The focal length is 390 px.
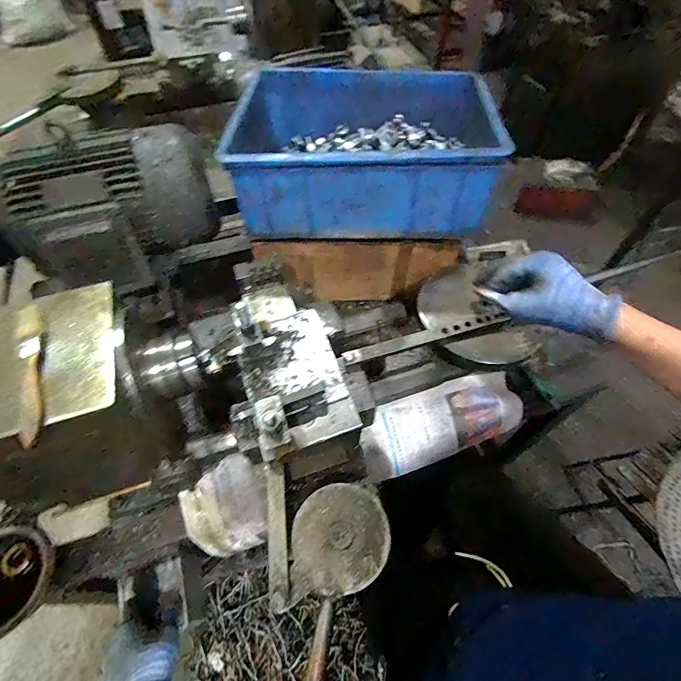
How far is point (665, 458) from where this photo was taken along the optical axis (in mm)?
686

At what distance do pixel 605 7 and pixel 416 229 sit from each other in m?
1.807

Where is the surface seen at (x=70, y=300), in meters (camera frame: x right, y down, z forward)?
(-0.279, -0.041, 0.401)

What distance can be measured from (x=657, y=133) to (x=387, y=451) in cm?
221.4

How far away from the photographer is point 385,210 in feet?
1.923

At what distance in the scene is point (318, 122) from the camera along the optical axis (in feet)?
2.513

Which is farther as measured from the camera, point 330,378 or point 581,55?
point 581,55

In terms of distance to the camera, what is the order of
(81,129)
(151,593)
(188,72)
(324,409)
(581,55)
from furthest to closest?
(581,55) → (81,129) → (188,72) → (151,593) → (324,409)

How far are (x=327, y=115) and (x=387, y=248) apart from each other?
31.3 centimetres

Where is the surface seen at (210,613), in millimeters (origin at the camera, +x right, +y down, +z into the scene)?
(-356, 749, 1066)

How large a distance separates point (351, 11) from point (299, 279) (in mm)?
932

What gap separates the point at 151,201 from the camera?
60.3 cm

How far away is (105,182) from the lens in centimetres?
58.1

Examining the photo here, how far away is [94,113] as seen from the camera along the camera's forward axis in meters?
1.085

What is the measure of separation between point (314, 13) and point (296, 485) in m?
1.170

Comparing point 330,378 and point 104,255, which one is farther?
point 104,255

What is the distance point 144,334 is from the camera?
0.671 m

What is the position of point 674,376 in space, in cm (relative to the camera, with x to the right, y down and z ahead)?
(30.1, 3.3, 35.1)

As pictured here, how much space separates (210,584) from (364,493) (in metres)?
0.942

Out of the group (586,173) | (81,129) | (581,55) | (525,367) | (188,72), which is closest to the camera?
(525,367)

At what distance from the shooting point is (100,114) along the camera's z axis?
109.2cm

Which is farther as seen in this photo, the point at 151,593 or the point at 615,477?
the point at 615,477

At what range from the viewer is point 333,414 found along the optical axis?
1.454 ft
